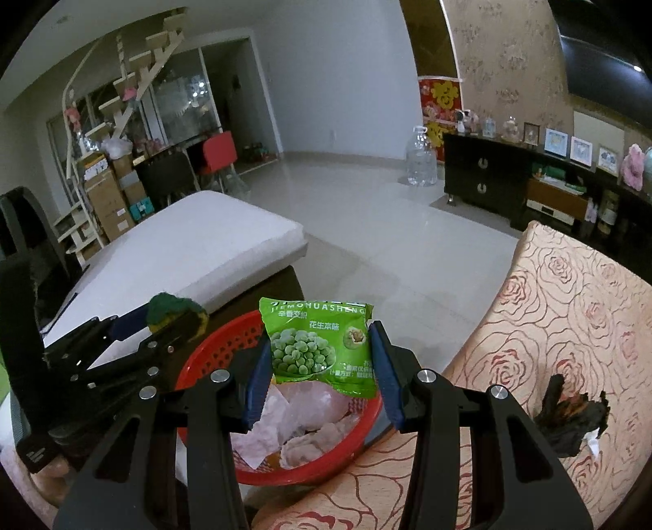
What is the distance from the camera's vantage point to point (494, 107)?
106.4cm

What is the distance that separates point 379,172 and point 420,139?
557 mm

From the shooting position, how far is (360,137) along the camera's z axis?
7.162 feet

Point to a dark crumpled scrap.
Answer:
[570, 416]

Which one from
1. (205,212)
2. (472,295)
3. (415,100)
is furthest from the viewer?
(415,100)

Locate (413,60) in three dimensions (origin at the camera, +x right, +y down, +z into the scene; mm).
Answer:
(658, -1527, 1289)

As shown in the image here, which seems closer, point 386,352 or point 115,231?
point 386,352

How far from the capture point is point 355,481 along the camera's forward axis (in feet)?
0.55

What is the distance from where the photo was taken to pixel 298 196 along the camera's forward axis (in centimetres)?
195.0

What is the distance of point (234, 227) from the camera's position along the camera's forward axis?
585 millimetres

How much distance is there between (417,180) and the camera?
5.470 feet

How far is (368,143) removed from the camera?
213.5cm

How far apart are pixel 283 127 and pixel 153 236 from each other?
3.09m

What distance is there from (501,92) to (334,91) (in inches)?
64.83

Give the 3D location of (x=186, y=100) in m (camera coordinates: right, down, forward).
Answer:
(-1.818, -2.236, 2.412)

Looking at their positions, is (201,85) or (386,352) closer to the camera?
(386,352)

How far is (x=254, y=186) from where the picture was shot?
2542 mm

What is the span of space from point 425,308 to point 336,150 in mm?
2245

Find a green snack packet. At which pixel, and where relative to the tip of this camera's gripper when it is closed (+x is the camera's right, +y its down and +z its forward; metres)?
(320, 346), offset (-0.003, 0.001, -0.013)

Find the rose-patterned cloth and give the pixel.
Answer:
(570, 326)
